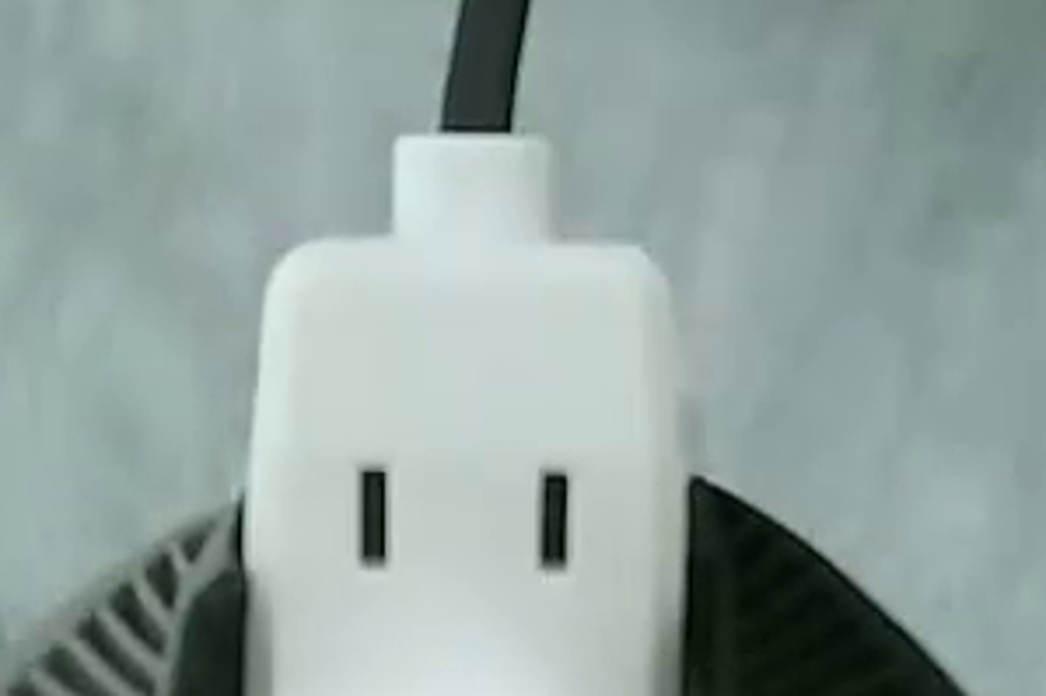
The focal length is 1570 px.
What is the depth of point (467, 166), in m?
0.121
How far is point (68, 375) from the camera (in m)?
0.267
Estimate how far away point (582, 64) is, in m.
0.233
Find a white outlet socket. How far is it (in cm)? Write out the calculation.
Pixel: (467, 610)
Endpoints: (244, 546), (685, 556)
Size in pixels = sqrt((685 - 244)**2 + (556 - 546)**2) = 441 px
Actual size ~ 3.3 cm
Depth = focal length * actual size / size in pixels = 1570 * 3.3 / 441 = 11.7 cm
